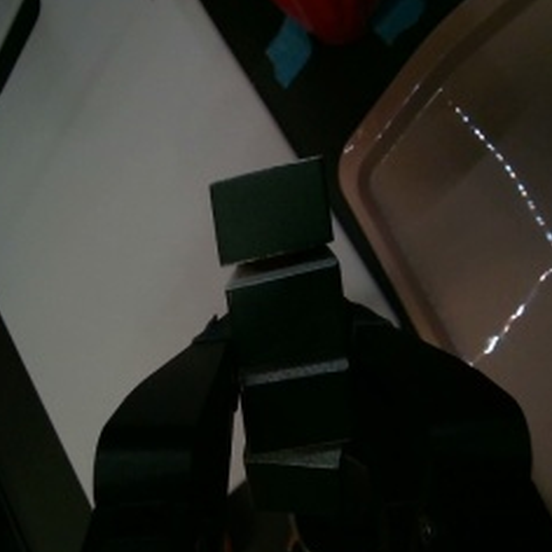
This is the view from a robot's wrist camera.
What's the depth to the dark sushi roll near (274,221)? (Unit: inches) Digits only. 4.4
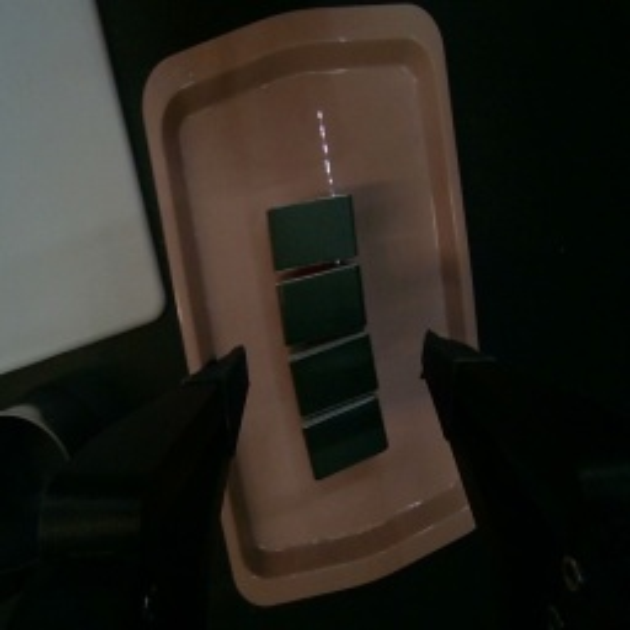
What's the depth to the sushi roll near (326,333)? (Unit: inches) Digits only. 6.9
